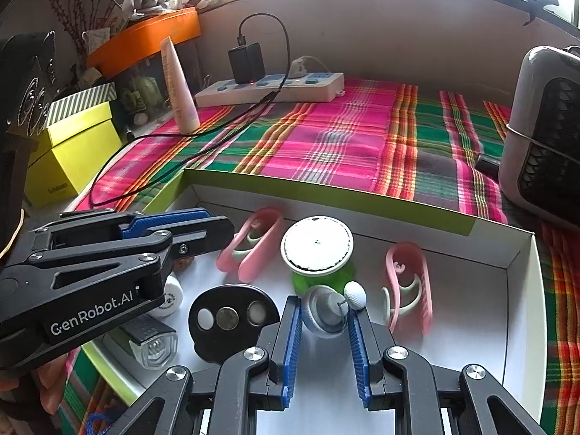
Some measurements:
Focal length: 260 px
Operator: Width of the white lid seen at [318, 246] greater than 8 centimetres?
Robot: No
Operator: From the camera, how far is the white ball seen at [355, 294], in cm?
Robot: About 10.5 centimetres
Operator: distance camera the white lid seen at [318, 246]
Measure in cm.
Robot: About 11.9 centimetres
